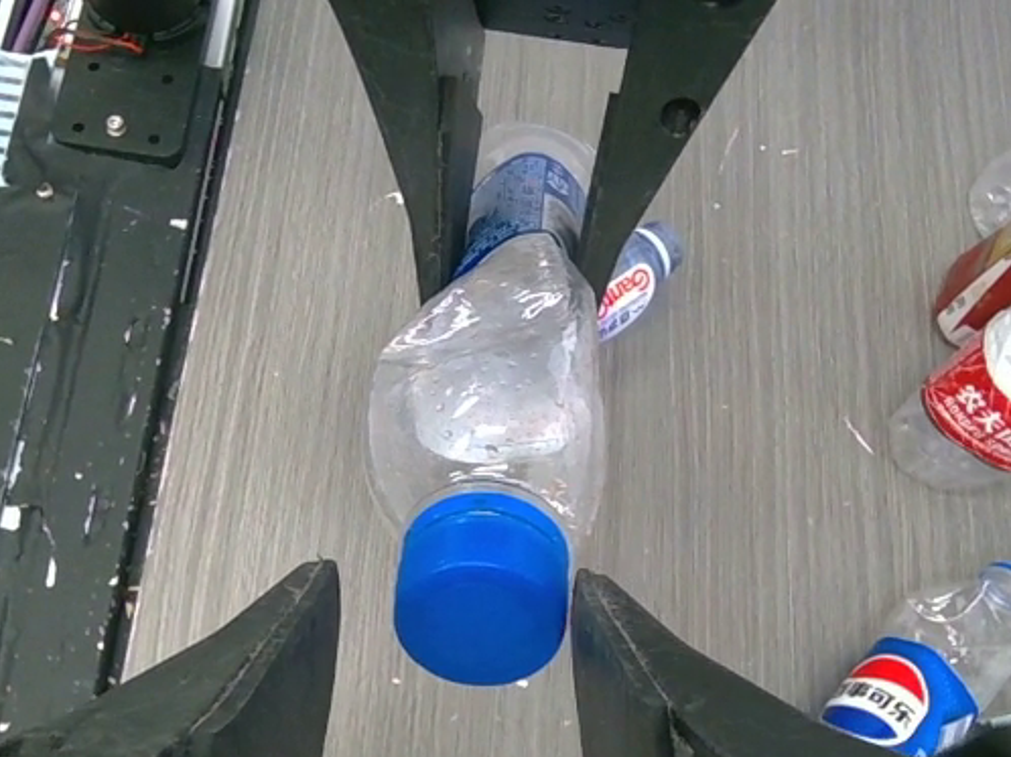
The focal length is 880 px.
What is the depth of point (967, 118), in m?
0.572
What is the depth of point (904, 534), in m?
0.485
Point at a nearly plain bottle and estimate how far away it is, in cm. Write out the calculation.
Position in the image: (484, 406)
Edge pixels: (370, 404), (601, 404)
Size in the image = 601 - 370 = 231 px
Actual size: about 4.8 cm
Distance from the camera = focal length * actual size / size in the image = 880 * 4.8 / 231 = 18.3 cm
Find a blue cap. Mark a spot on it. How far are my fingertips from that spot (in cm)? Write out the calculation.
Where the fingertips would meet: at (449, 589), depth: about 14.9 cm
Blue cap: at (484, 569), depth: about 14.1 cm
Forward = object depth - fingertip depth = 14.1 - 14.9 = -0.8 cm
Right of the fingertips: about 0.6 cm
Down from the fingertips: about -0.4 cm
Straight-line distance = sqrt(forward^2 + right^2 + down^2) = sqrt((-0.8)^2 + 0.6^2 + (-0.4)^2) = 1.1 cm
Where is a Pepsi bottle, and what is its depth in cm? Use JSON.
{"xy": [949, 654], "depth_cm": 42.2}
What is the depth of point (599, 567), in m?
0.457
